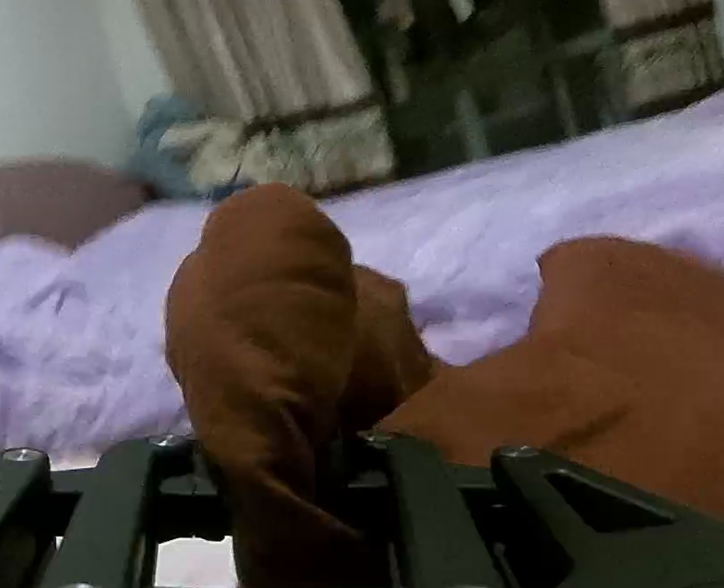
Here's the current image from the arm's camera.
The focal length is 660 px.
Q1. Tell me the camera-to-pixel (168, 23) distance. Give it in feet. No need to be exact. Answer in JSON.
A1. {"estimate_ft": 9}

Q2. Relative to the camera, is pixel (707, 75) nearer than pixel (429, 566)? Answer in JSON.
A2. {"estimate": false}

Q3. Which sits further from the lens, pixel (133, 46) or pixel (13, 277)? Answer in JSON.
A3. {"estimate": "pixel (133, 46)"}

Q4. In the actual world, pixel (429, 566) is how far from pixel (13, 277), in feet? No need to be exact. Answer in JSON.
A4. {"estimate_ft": 4}

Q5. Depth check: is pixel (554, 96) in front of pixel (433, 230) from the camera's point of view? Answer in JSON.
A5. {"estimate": false}

